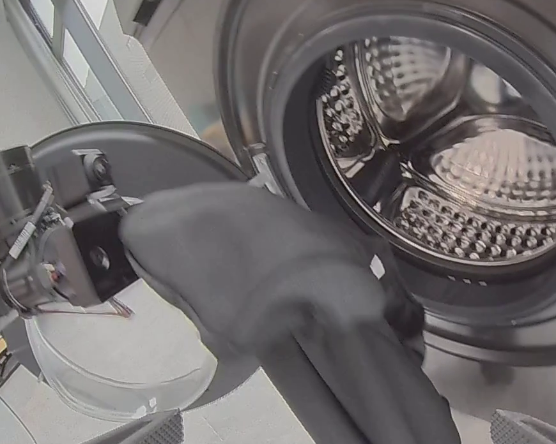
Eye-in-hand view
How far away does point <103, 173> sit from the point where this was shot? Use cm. 21.1 cm
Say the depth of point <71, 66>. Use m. 2.991 m
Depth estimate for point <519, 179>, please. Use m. 0.444 m
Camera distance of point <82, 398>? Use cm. 38.8 cm
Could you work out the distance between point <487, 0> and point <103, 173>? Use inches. 9.8 in
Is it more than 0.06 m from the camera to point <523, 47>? Yes
